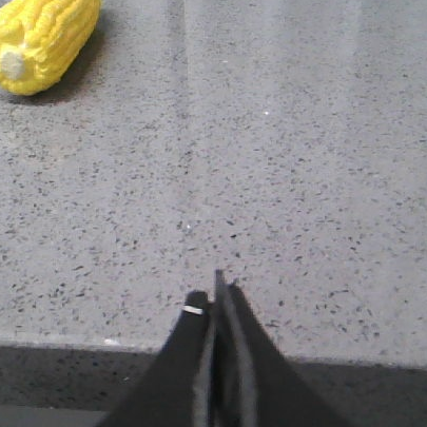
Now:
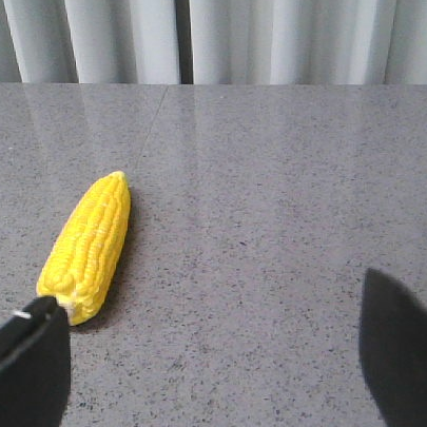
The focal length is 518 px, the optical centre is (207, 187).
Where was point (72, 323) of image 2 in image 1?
[23, 90]
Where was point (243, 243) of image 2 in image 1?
[231, 42]
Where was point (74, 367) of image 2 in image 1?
[24, 129]
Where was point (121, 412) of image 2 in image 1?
[79, 161]
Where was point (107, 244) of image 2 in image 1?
[67, 11]
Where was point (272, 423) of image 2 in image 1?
[263, 166]
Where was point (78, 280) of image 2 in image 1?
[28, 28]
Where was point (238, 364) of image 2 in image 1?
[223, 125]
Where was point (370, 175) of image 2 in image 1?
out of view
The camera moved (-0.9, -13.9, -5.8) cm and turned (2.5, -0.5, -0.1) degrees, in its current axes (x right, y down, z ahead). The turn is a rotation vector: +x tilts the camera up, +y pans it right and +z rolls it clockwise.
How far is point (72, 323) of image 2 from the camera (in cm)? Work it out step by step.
In image 1: (23, 90)
Lens distortion: small
Without the rotation = (23, 90) rotated by (-2.5, 0.5, 0.1) degrees = (30, 113)
Parallax in y = 113 - 323 = -210 px
Pixels from centre = 113 - 187 = -74 px
Depth = (focal length * move down - pixels from centre * move ahead) / parallax = (518 * (-13.9) - (-74) * (-5.8)) / (-210) = (-7200.2 - 429.2) / (-210) = -7629.4 / (-210) = 36.3 cm
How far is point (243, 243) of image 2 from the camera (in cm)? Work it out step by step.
In image 1: (231, 42)
Lens distortion: small
Without the rotation = (231, 42) rotated by (-2.5, 0.5, 0.1) degrees = (235, 66)
Parallax in y = 66 - 243 = -177 px
Pixels from centre = 66 - 187 = -121 px
Depth = (focal length * move down - pixels from centre * move ahead) / parallax = (518 * (-13.9) - (-121) * (-5.8)) / (-177) = (-7200.2 - 701.8) / (-177) = -7902 / (-177) = 44.6 cm
